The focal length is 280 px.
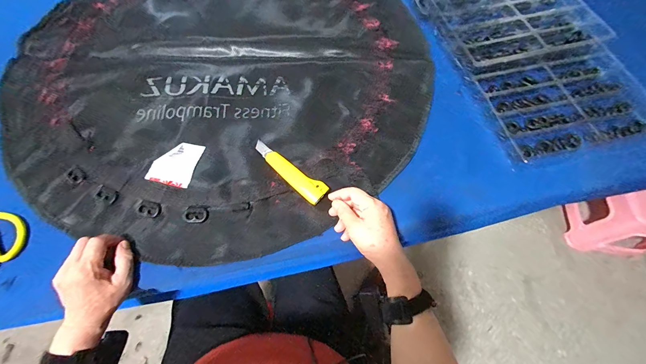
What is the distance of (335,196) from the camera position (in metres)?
0.466

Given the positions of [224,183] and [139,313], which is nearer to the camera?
[224,183]

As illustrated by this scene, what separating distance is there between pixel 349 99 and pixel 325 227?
0.921 ft

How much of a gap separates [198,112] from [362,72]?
0.358m

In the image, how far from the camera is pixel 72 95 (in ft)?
1.952

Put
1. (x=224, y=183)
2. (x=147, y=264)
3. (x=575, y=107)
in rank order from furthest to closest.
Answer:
(x=575, y=107)
(x=224, y=183)
(x=147, y=264)

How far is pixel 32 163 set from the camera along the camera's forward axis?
526 millimetres

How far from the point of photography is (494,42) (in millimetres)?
598

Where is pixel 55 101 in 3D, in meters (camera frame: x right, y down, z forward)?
(-0.549, -0.165, 0.575)

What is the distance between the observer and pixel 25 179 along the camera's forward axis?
1.672 feet

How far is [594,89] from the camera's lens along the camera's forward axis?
0.587m

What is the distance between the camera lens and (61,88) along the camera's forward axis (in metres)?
0.600

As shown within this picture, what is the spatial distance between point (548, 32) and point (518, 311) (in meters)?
0.983

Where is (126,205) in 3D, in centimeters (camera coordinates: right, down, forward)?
(-34.0, 4.1, 48.4)

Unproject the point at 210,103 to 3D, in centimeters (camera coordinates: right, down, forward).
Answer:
(-23.3, -16.3, 57.6)

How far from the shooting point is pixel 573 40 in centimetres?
60.0

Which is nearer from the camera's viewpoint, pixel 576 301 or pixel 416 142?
pixel 416 142

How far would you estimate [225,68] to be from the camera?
0.623 metres

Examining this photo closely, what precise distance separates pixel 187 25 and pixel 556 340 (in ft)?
5.256

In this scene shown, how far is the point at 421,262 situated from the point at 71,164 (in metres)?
1.123

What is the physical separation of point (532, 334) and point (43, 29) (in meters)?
1.757

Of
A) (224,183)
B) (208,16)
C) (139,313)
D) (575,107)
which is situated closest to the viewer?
(224,183)

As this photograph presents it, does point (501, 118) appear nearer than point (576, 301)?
Yes
